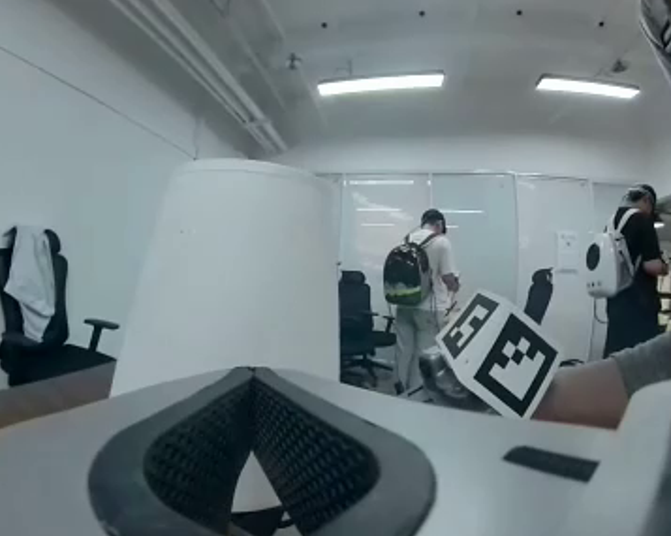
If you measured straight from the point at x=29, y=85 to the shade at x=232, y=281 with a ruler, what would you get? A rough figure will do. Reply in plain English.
About 2055 mm, straight-line.
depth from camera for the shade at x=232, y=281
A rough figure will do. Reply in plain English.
125 mm.
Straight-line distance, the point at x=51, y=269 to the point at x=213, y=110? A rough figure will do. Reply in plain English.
Roughly 2619 mm.
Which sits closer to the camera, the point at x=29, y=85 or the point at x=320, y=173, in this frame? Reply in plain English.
The point at x=29, y=85, it seems.
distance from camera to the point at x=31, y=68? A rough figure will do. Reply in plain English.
I'd say 765 mm.
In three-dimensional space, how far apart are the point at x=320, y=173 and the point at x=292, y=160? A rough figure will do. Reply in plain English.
My estimate is 470 mm.
